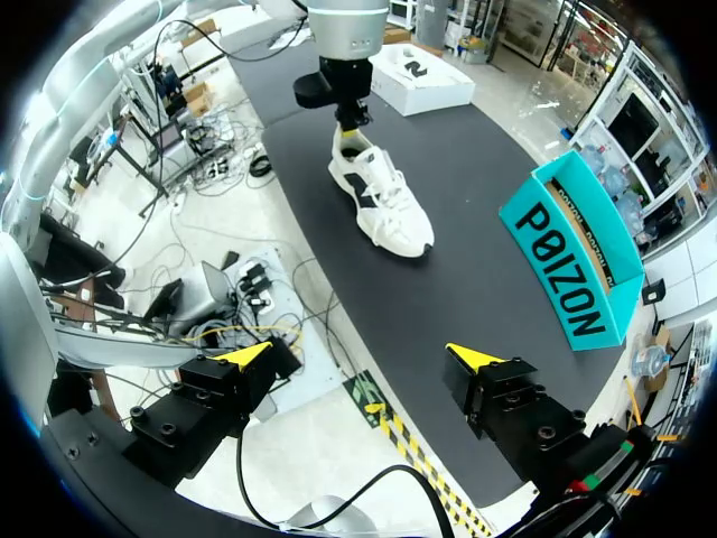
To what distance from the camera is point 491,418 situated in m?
0.064

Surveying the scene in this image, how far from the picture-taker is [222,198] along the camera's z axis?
56.22 inches

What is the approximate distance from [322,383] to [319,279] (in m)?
0.533

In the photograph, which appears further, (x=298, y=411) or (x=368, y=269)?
(x=298, y=411)

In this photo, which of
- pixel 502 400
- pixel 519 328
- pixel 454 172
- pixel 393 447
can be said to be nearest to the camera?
pixel 502 400

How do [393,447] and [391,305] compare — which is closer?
[391,305]

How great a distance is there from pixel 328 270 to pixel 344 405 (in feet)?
2.976

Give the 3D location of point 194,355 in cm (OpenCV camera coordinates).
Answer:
(-69.7, 38.5, 76.2)

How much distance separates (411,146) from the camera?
54.8 cm

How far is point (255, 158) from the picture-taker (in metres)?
1.526

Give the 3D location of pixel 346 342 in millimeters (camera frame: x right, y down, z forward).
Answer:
(-69, 388, 1133)

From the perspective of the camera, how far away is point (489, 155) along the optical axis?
54.3cm

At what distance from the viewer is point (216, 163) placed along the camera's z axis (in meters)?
1.484

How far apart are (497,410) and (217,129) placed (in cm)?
233.1

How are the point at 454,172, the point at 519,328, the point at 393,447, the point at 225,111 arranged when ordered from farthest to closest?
the point at 225,111 → the point at 393,447 → the point at 454,172 → the point at 519,328

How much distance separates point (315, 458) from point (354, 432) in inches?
11.36

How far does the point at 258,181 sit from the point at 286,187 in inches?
45.22

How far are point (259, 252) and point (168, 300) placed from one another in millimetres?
545

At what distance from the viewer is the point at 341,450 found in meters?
0.956

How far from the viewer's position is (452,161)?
531 mm

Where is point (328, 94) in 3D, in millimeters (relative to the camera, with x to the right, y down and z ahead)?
(-46, -246, 279)

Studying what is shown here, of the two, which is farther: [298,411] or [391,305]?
[298,411]

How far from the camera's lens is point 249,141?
159.4 centimetres
